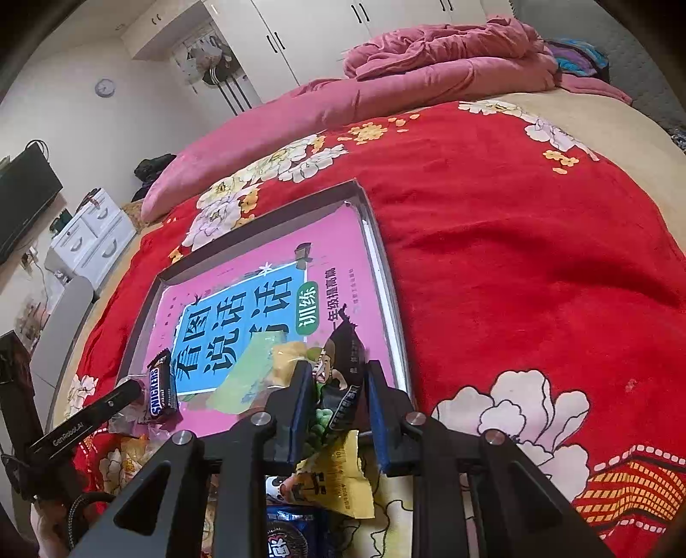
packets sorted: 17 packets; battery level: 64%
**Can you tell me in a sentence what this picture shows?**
A black gripper is holding snack packets over a tray with a pink and blue book in it, on a bed with a red floral cover.

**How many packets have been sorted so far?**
17 packets have been sorted so far.

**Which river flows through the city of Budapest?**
The Danube

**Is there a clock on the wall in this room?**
Yes, a round one.

**Now find how far the spot at pixel [404, 238] is from the yellow packet near [335, 481]. Give it in centimetres.**
17.6 cm

